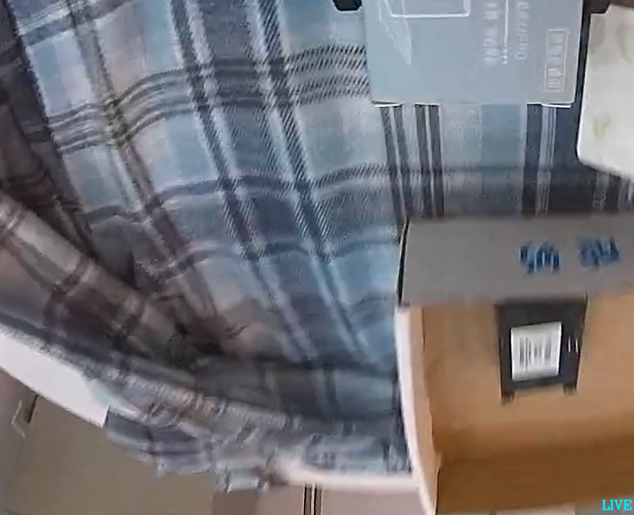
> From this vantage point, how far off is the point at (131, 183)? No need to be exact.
around 7 in
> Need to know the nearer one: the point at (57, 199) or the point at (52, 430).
the point at (57, 199)
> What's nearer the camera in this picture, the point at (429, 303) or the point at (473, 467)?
the point at (429, 303)
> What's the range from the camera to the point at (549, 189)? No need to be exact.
around 7 in
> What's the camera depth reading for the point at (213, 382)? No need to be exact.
around 9 in
